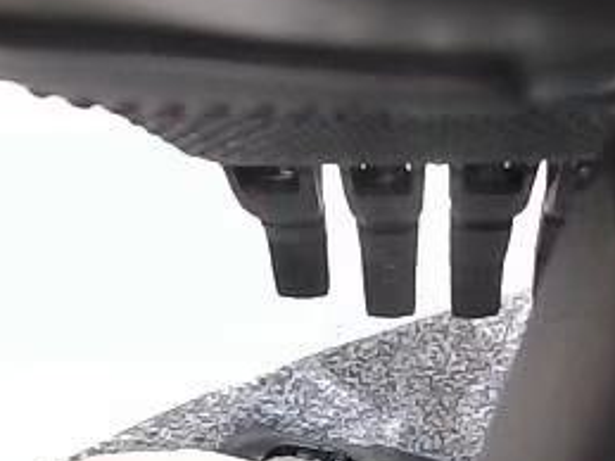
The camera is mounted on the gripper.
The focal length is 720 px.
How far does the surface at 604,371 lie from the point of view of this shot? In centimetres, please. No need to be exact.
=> About 5 centimetres
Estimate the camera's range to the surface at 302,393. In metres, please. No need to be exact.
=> About 0.51 metres
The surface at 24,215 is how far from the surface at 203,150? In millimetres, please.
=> About 503 millimetres
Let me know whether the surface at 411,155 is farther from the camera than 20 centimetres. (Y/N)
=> N
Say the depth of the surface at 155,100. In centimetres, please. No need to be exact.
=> About 7 centimetres
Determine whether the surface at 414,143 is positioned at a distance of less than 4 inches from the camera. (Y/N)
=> Y
